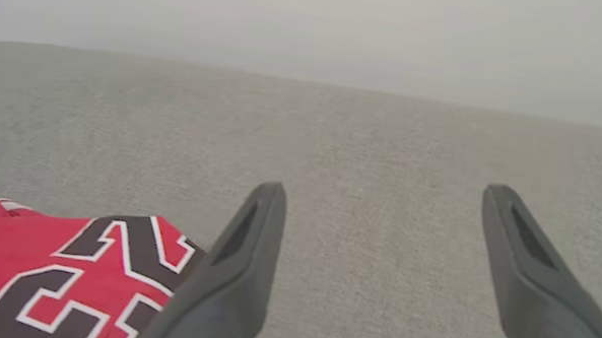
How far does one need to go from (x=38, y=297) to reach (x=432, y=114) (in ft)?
0.994

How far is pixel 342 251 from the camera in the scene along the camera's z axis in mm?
312

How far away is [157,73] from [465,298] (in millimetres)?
388

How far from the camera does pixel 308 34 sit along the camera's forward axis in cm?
66.2

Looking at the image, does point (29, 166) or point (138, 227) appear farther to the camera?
point (29, 166)

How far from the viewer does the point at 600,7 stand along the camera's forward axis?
0.490 m

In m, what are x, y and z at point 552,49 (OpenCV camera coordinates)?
(0.294, -0.138, 0.542)

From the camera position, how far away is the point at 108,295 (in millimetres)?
253

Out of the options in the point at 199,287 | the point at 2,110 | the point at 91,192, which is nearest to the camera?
the point at 199,287

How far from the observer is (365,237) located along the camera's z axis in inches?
12.48

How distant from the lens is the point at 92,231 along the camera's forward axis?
0.286 metres

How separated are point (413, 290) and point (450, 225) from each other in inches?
2.13

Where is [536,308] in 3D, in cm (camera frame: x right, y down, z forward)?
(3.7, 2.2, 7.7)

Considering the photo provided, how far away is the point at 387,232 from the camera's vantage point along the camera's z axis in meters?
0.317

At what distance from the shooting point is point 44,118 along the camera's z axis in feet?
1.598

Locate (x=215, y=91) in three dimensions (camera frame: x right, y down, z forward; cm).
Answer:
(-7.8, -7.3, 48.4)

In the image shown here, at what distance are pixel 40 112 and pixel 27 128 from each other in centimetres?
2.9

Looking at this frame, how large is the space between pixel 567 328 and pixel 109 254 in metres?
0.238

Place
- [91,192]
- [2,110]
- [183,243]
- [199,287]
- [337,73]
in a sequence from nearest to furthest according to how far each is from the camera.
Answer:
[199,287], [183,243], [91,192], [2,110], [337,73]

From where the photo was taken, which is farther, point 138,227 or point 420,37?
point 420,37

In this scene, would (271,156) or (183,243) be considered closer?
(183,243)

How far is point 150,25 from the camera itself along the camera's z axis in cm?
75.5

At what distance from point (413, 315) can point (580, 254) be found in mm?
109
